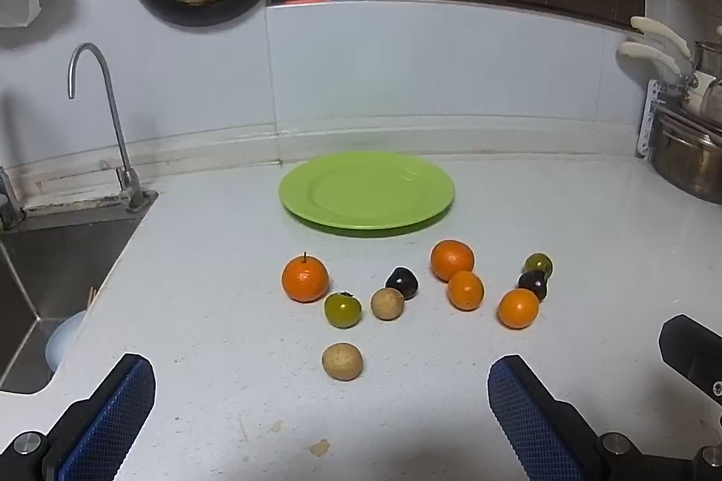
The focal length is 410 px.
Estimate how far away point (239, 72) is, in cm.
56.5
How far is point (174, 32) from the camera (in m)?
0.52
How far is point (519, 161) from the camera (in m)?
0.60
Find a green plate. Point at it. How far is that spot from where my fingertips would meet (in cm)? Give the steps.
Where the fingertips would meet: pixel (320, 348), depth ≈ 13.1 cm
Green plate: pixel (346, 189), depth ≈ 52.0 cm
Ahead = object depth − fingertip depth = 52.0 − 13.1 = 38.9 cm
Right of the fingertips ≈ 3.2 cm
Down from the fingertips ≈ -10.3 cm
Distance = √(ahead² + right² + down²) = √(38.9² + 3.2² + (-10.3)²) = 40.4 cm
